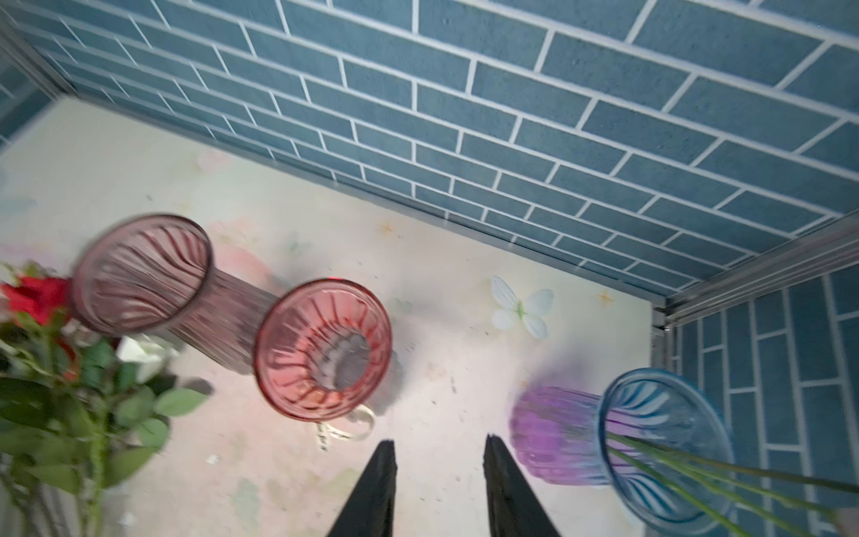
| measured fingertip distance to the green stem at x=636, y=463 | 20.8 cm |
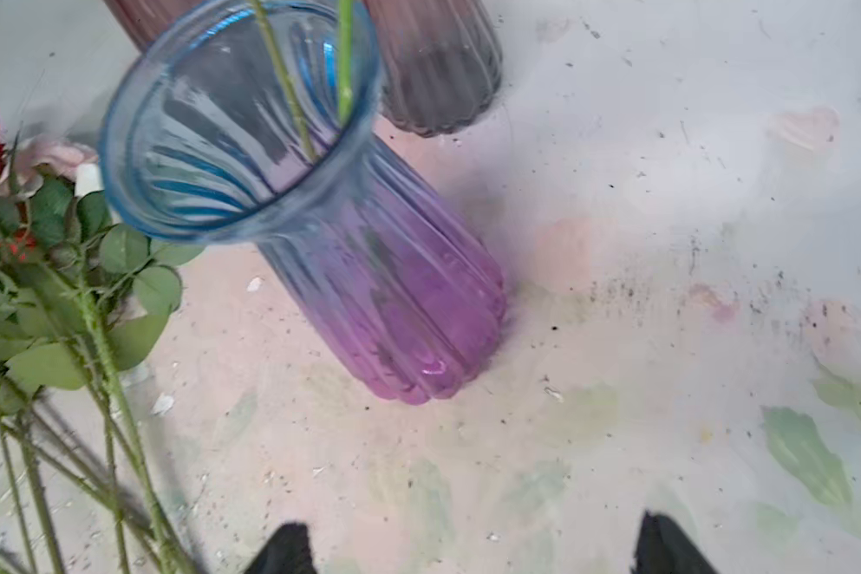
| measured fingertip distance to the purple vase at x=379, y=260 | 16.8 cm |
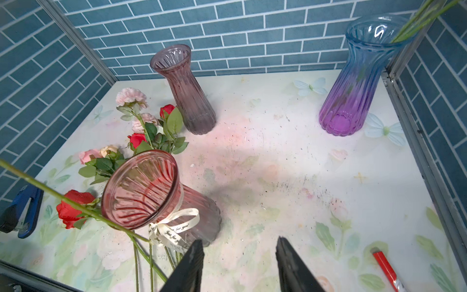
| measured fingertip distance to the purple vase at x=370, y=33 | 42.6 cm |
